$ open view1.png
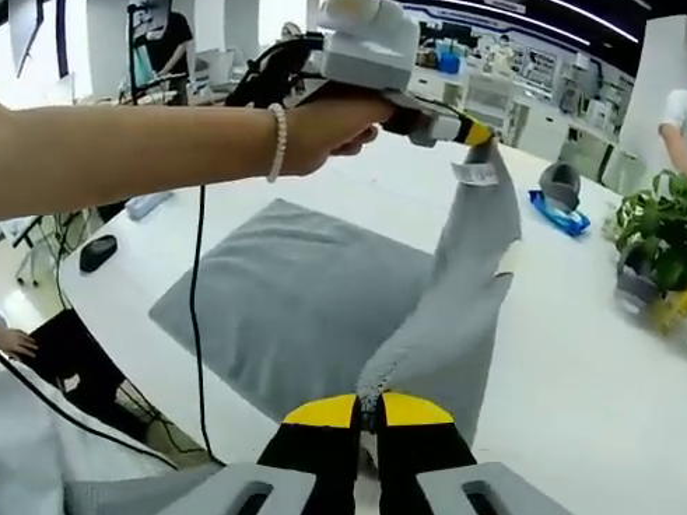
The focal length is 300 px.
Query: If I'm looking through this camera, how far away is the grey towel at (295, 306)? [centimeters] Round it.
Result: 39cm
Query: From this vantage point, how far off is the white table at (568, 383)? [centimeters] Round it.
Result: 29cm
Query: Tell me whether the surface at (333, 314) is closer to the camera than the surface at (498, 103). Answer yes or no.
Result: yes
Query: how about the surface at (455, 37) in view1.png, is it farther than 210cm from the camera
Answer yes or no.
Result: yes
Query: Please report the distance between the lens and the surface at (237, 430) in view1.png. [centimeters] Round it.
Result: 26cm
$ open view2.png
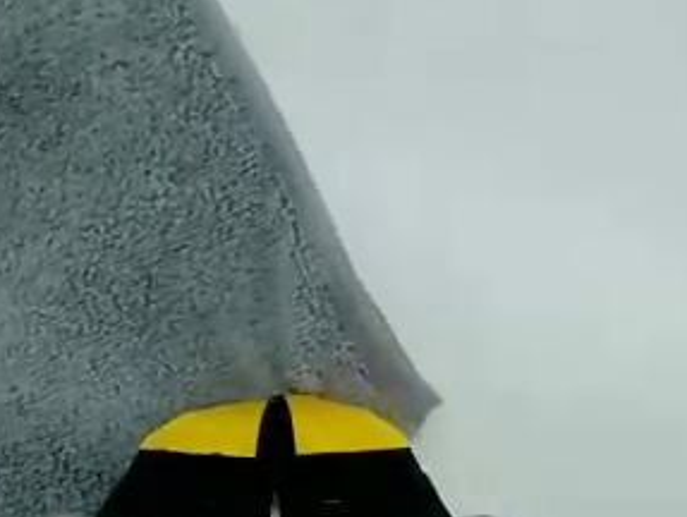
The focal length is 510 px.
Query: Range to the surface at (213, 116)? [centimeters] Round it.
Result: 13cm
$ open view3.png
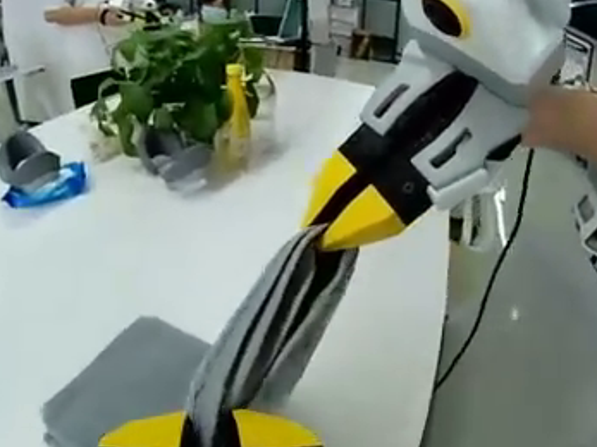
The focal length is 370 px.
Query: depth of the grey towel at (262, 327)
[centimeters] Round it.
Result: 14cm
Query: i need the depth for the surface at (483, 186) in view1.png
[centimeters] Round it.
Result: 26cm
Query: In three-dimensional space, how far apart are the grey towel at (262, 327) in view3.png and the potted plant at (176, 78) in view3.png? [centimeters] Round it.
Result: 60cm
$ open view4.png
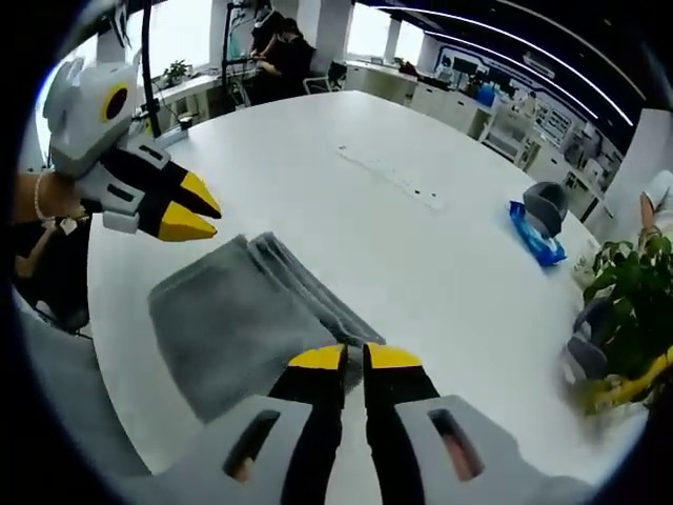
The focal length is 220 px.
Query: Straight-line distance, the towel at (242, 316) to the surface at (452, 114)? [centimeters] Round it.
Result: 266cm
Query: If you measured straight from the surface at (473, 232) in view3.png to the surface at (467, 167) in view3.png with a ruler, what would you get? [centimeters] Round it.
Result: 106cm
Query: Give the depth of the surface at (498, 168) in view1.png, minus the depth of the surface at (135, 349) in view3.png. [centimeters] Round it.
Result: -9cm
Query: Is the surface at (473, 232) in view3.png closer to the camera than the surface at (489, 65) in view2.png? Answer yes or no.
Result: no
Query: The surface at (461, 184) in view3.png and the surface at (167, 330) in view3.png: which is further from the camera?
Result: the surface at (167, 330) in view3.png
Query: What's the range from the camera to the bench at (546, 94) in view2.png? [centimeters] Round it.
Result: 16cm
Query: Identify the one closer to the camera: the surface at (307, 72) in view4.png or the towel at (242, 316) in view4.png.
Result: the towel at (242, 316) in view4.png
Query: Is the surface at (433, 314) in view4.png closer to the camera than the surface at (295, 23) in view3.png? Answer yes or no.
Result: yes
